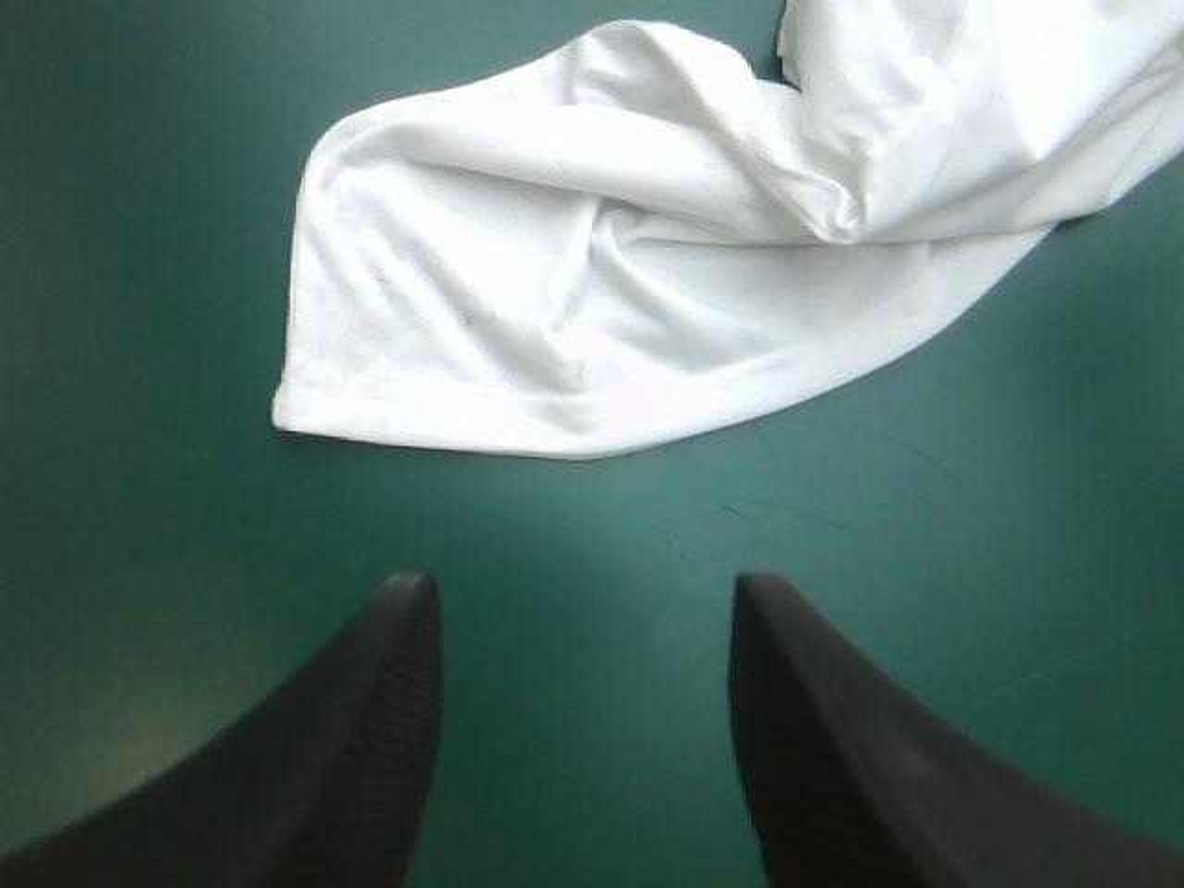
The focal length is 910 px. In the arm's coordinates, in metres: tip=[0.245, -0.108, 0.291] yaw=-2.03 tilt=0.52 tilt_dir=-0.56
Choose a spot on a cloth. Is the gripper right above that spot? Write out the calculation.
Cloth: at (618, 245)
Spot straight below the gripper: (559, 579)
Error right in the image ≈ 0.025 m
Error up in the image ≈ 0.123 m
Image right, in the arm's axes = (cos(yaw), sin(yaw)) = (cos(-2.03), sin(-2.03)) = (-0.443, -0.896)
Image up, in the arm's axes = (-sin(yaw), cos(yaw)) = (0.896, -0.443)
Move = error right × image right + error up × image up = 0.025 × (-0.443, -0.896) + 0.123 × (0.896, -0.443) = (0.099, -0.077) m
Goal = tip + move = (0.245, -0.108) + (0.099, -0.077) = (0.344, -0.185) m
Distance to move = √(0.099² + (-0.077)²) = 0.125 m
Lined up (within 0.02 m)? 0.125 ≥ 0.02, so no
